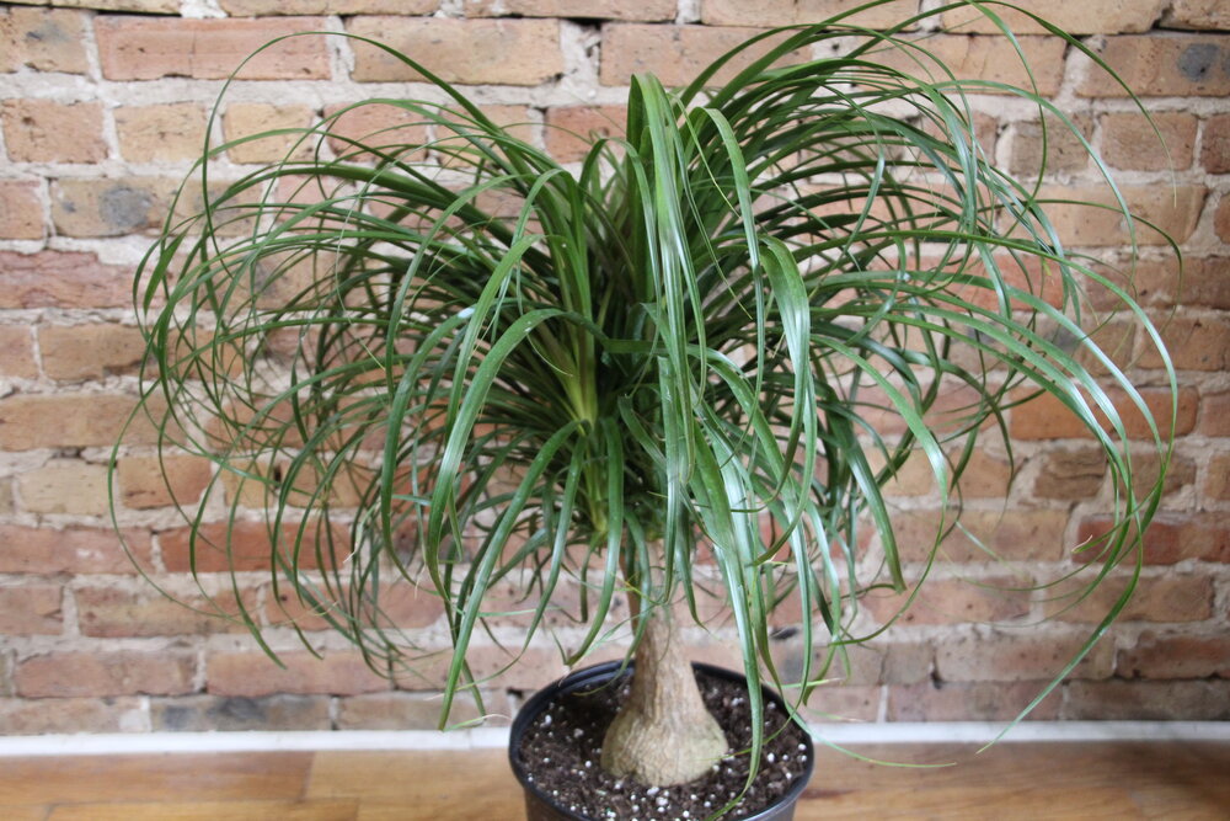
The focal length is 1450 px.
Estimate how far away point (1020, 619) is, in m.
1.42
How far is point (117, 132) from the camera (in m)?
1.27
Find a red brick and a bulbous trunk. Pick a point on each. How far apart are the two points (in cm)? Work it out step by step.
Red brick: pixel (210, 49), depth ≈ 125.4 cm
Bulbous trunk: pixel (662, 715), depth ≈ 113.2 cm
Gap across the image ≈ 67.4 cm
Depth gap = 125.4 - 113.2 = 12.2 cm
Straight-line distance = sqrt(gap across the image^2 + depth gap^2) = sqrt(67.4^2 + 12.2^2) = 68.5 cm
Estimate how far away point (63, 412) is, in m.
1.33
